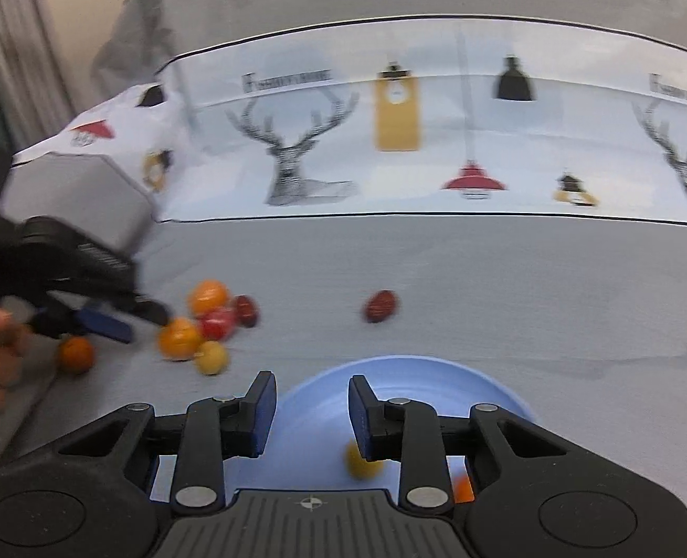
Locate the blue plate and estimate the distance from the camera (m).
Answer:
[316, 412], 0.267 m

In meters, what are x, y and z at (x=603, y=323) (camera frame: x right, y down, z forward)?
(0.233, 0.037, 0.293)

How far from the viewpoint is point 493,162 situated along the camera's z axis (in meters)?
0.494

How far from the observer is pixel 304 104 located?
54.1 centimetres

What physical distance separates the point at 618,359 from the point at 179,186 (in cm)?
60.4

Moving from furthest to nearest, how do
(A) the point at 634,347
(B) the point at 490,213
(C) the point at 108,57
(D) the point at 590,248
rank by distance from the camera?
(C) the point at 108,57 → (B) the point at 490,213 → (D) the point at 590,248 → (A) the point at 634,347

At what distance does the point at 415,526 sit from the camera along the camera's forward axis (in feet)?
0.165

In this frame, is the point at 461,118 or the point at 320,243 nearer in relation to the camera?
the point at 320,243

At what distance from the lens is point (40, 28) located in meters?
0.619

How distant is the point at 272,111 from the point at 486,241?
367mm

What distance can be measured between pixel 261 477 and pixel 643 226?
1.616ft

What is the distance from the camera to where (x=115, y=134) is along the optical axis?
465mm

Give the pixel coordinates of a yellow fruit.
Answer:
[361, 464]

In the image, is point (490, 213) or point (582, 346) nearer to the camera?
point (582, 346)

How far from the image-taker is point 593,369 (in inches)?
10.29

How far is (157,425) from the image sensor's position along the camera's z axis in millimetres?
83

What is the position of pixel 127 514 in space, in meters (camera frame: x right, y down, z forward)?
(-0.032, 0.036, 0.046)

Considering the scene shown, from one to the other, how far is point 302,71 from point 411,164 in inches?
8.29

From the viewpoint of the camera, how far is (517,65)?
1.474 feet
